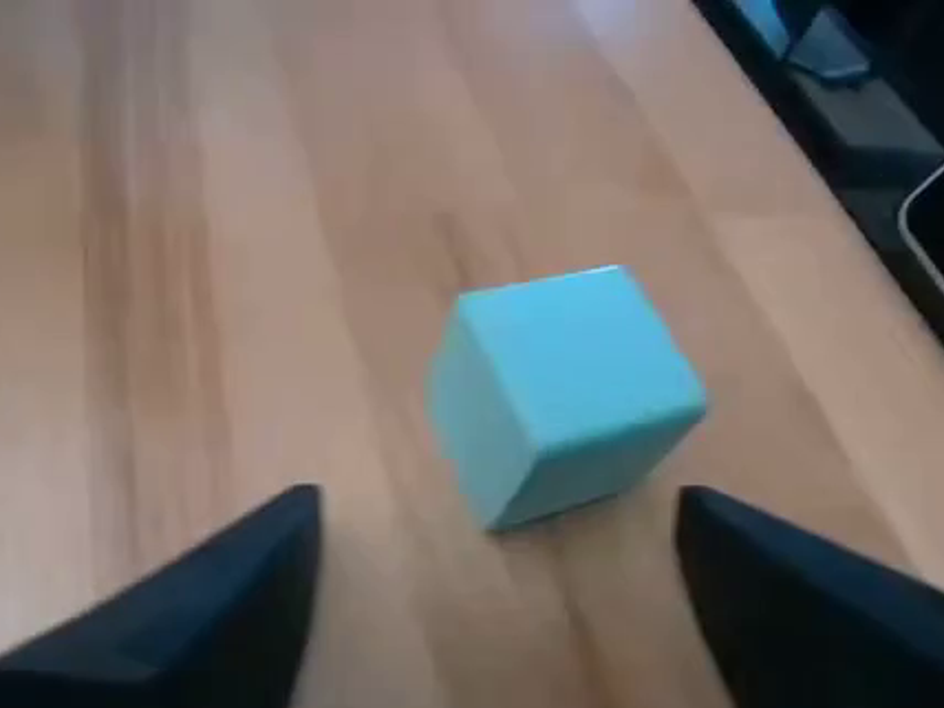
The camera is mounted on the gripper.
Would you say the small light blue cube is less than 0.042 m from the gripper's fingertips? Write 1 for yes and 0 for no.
1
